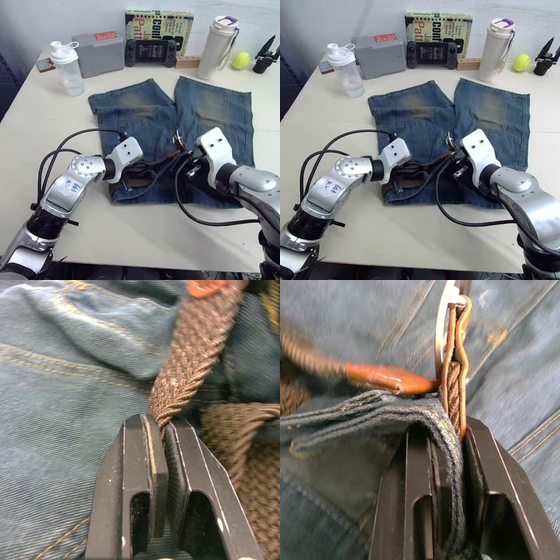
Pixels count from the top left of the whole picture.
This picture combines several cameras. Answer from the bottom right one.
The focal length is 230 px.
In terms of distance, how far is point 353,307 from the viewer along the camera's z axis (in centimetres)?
20.3

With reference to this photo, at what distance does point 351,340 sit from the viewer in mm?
190

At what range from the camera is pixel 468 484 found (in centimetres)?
6.6

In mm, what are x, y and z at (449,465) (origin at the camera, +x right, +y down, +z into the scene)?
(9, 13, 66)

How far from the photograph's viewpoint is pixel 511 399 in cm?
16.5

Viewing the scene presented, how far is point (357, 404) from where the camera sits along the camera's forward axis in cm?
8.6

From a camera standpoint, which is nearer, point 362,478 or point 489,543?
point 489,543

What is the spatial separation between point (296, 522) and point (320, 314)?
164mm

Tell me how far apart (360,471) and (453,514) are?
0.09 metres

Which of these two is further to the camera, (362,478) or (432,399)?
(362,478)

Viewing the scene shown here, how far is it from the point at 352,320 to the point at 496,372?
0.422 feet

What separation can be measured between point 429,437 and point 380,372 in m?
0.03

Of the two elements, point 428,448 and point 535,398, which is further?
point 535,398

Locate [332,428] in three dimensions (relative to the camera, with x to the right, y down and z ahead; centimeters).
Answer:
(-4.0, 0.4, 10.7)

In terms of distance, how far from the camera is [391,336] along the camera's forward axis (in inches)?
7.53

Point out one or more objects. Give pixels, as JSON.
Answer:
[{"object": "buckle", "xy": [443, 314]}]

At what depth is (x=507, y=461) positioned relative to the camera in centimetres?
6.4

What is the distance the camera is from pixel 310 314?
0.20 meters
